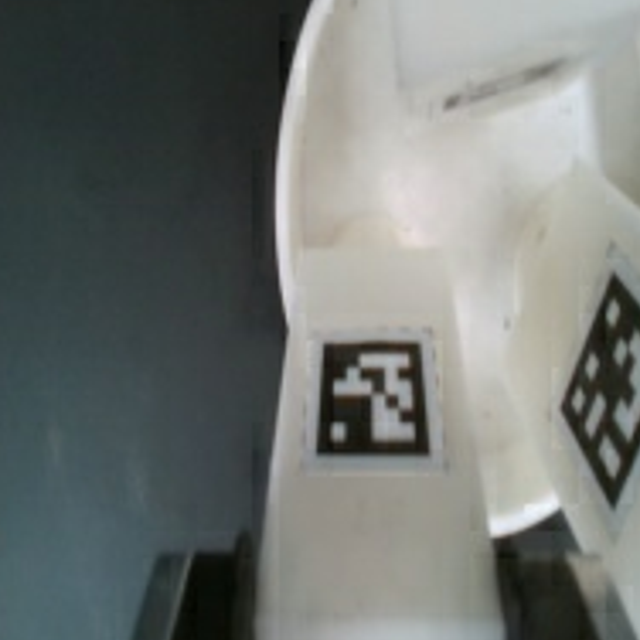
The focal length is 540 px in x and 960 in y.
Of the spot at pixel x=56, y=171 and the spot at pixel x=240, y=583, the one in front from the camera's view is the spot at pixel x=240, y=583.
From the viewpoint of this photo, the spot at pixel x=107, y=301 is 181 mm away.
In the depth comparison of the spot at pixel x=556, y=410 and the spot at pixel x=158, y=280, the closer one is the spot at pixel x=556, y=410.
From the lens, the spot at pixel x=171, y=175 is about 170 mm away.
